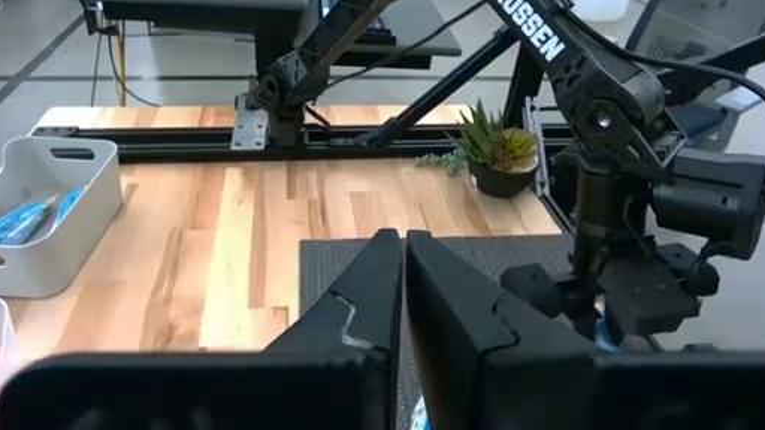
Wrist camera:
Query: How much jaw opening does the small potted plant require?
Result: 4.6 inches
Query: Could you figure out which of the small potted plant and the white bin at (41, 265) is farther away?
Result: the small potted plant
